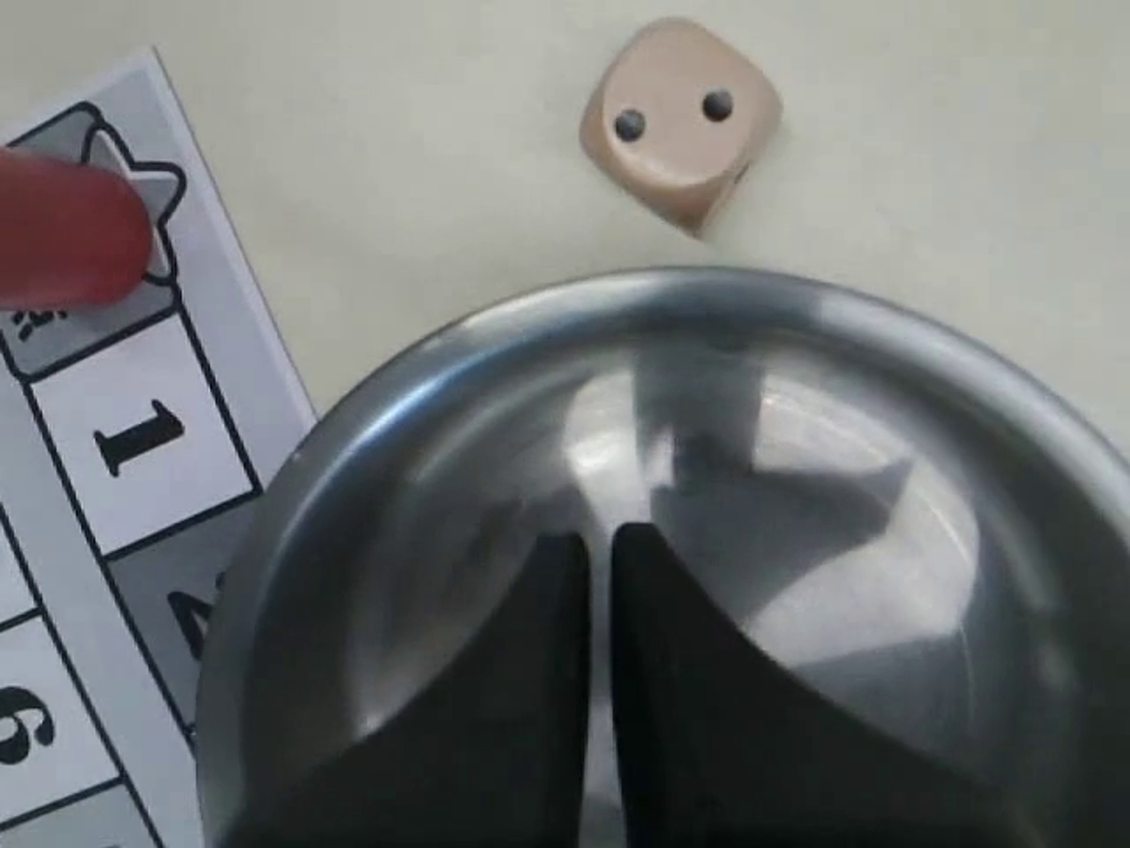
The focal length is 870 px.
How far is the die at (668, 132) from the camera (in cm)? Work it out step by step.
Real size ≈ 3.1 cm
Opposite edges: (626, 190), (731, 46)
Size in the image = √((731 − 626)² + (190 − 46)²) = 178 px
Depth = focal length × real size ÷ size in the image = 870 × 3.1 ÷ 178 = 15.2 cm
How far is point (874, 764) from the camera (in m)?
0.061
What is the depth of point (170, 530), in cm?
21.1
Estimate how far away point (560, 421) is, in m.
0.188
